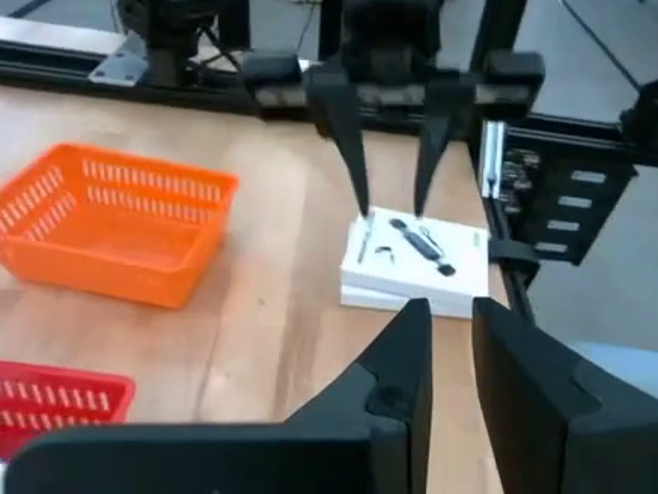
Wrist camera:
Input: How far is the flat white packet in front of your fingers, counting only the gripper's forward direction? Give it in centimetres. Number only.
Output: 25.8
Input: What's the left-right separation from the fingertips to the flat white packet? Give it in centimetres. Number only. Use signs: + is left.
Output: 0.2
